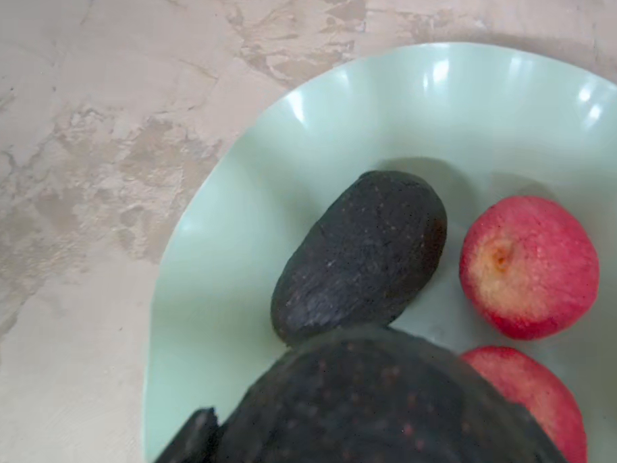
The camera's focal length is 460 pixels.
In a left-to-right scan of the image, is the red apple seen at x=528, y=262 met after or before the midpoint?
after
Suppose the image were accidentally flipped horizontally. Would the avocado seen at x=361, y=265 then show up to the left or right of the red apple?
right
